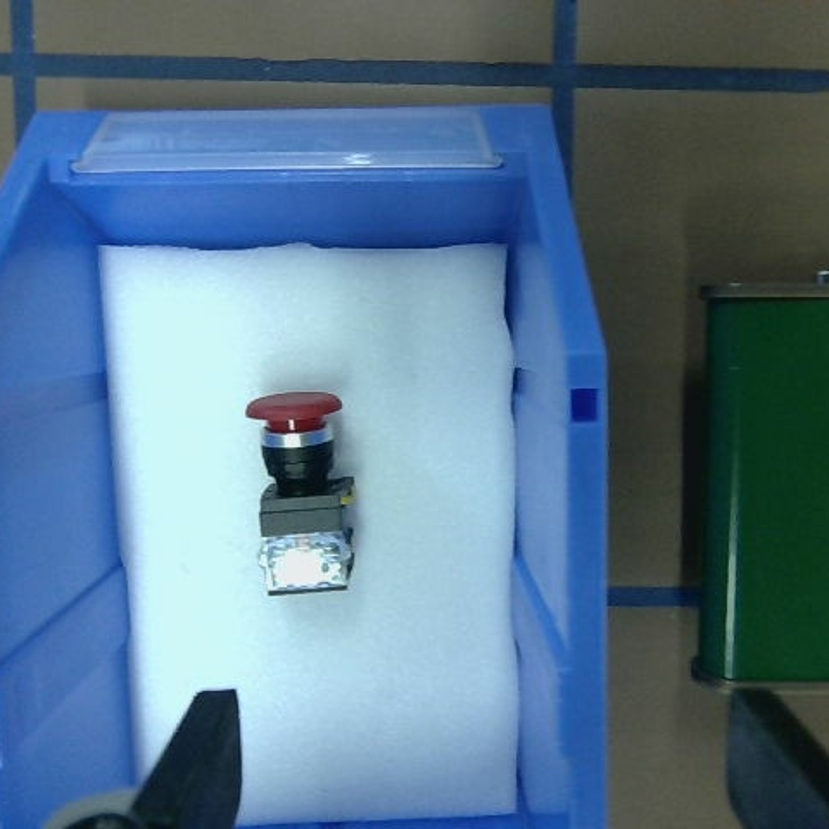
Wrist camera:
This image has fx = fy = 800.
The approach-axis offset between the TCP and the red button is 16 centimetres.
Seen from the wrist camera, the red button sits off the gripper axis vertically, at 4 centimetres up.
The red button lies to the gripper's left.
